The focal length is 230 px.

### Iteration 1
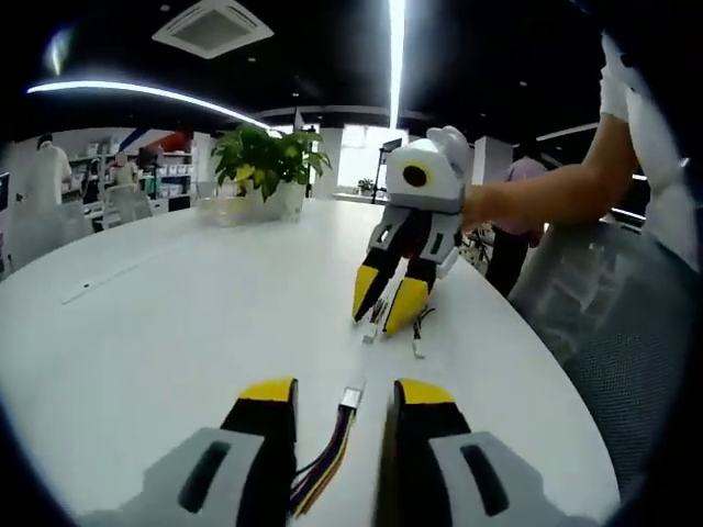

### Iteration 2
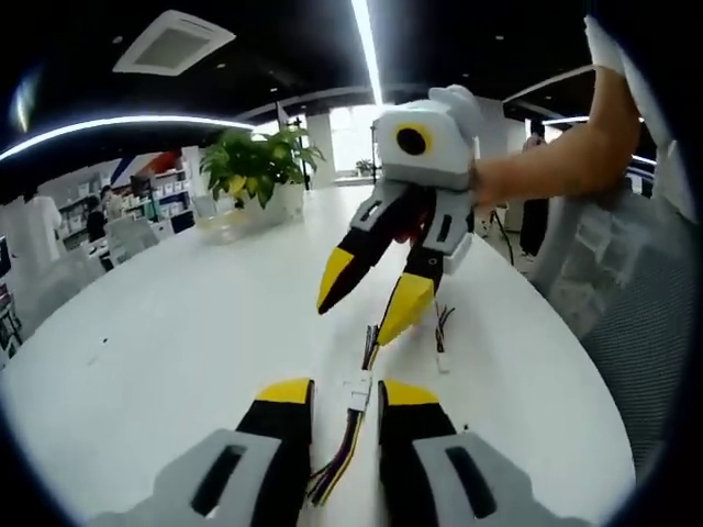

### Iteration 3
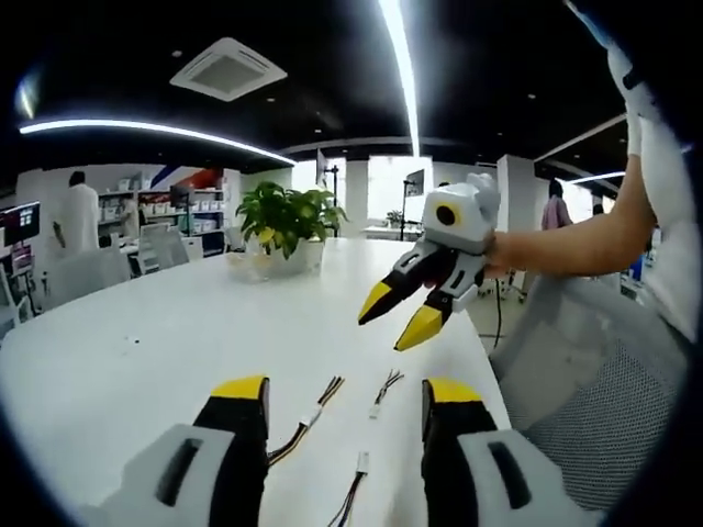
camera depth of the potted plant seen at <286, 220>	0.725 m
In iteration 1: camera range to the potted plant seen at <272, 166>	0.605 m
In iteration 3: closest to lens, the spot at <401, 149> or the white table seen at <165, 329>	The white table seen at <165, 329>
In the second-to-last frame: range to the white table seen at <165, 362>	0.173 m
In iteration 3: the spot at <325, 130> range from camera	4.081 m
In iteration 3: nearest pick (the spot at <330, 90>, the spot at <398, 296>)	The spot at <398, 296>
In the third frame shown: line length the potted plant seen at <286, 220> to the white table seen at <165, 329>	0.499 m
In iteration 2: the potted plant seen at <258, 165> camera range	0.572 m
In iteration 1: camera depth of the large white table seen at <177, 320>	0.169 m
